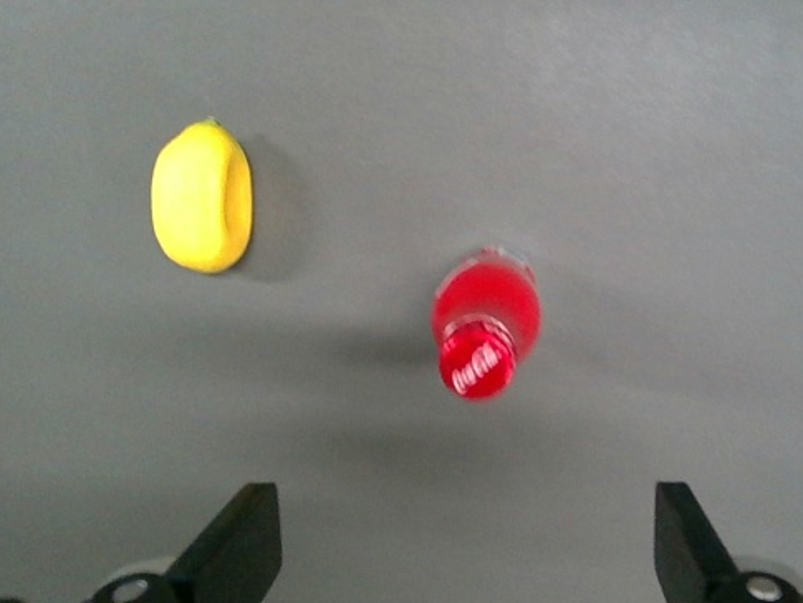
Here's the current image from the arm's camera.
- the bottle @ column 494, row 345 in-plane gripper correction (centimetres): right: 1, up: 2
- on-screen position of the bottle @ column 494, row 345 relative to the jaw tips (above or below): above
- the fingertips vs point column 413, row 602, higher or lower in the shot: higher
